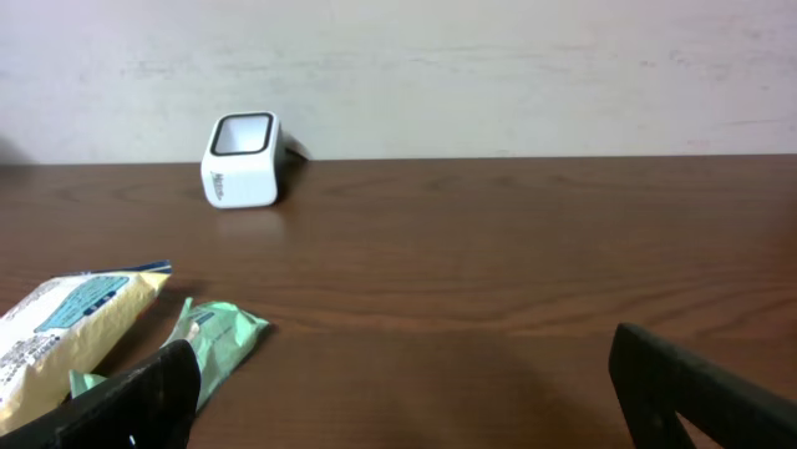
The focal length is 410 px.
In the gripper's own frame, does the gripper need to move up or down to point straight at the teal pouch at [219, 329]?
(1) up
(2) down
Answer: (2)
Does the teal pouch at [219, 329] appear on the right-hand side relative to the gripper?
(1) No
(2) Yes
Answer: (1)
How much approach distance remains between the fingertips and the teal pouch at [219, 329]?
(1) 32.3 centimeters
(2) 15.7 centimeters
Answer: (2)
